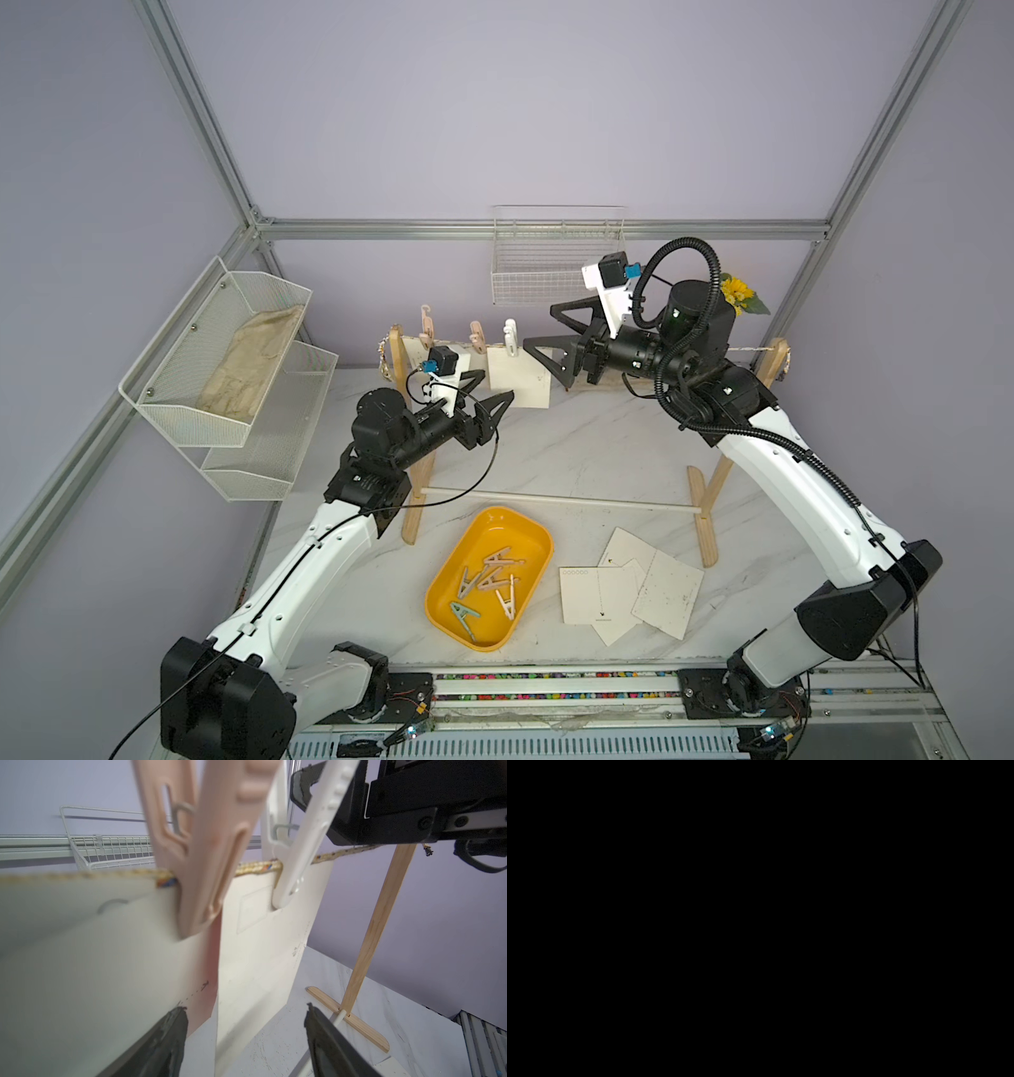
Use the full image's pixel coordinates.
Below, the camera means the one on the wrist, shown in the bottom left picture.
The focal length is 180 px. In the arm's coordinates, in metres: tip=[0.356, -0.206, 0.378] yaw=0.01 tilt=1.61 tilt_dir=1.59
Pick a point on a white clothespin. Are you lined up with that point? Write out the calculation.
White clothespin: at (298, 850)
Spot straight below the gripper: (249, 1016)
Error right in the picture ~ 0.012 m
Error up in the picture ~ 0.008 m
Picture right, in the arm's axes = (cos(yaw), sin(yaw)) = (cos(0.01), sin(0.01)) = (1.000, 0.010)
Picture up, in the arm's axes = (-sin(yaw), cos(yaw)) = (-0.010, 1.000)
Move = error right * picture right + error up * picture up = 0.012 * (1.000, 0.010) + 0.008 * (-0.010, 1.000) = (0.012, 0.008) m
New position = tip + move = (0.356, -0.206) + (0.012, 0.008) = (0.368, -0.198) m
Length of the move = sqrt(0.012**2 + 0.008**2) = 0.014 m
Lined up (within 0.02 m)? 0.014 < 0.02, so yes
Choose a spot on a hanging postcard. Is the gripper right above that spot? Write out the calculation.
Hanging postcard: at (260, 939)
Spot straight below the gripper: (249, 1016)
Error right in the picture ~ 0.002 m
Error up in the picture ~ 0.014 m
Picture right, in the arm's axes = (cos(yaw), sin(yaw)) = (cos(0.01), sin(0.01)) = (1.000, 0.010)
Picture up, in the arm's axes = (-sin(yaw), cos(yaw)) = (-0.010, 1.000)
Move = error right * picture right + error up * picture up = 0.002 * (1.000, 0.010) + 0.014 * (-0.010, 1.000) = (0.002, 0.014) m
New position = tip + move = (0.356, -0.206) + (0.002, 0.014) = (0.358, -0.192) m
Length of the move = sqrt(0.002**2 + 0.014**2) = 0.014 m
Lined up (within 0.02 m)? 0.014 < 0.02, so yes
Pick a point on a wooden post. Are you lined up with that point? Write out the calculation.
Wooden post: at (378, 924)
Spot straight below the gripper: (249, 1016)
Error right in the picture ~ 0.278 m
Error up in the picture ~ 0.270 m
Picture right, in the arm's axes = (cos(yaw), sin(yaw)) = (cos(0.01), sin(0.01)) = (1.000, 0.010)
Picture up, in the arm's axes = (-sin(yaw), cos(yaw)) = (-0.010, 1.000)
Move = error right * picture right + error up * picture up = 0.278 * (1.000, 0.010) + 0.270 * (-0.010, 1.000) = (0.275, 0.273) m
New position = tip + move = (0.356, -0.206) + (0.275, 0.273) = (0.631, 0.067) m
Length of the move = sqrt(0.275**2 + 0.273**2) = 0.387 m
Lined up (within 0.02 m)? 0.387 >= 0.02, so no
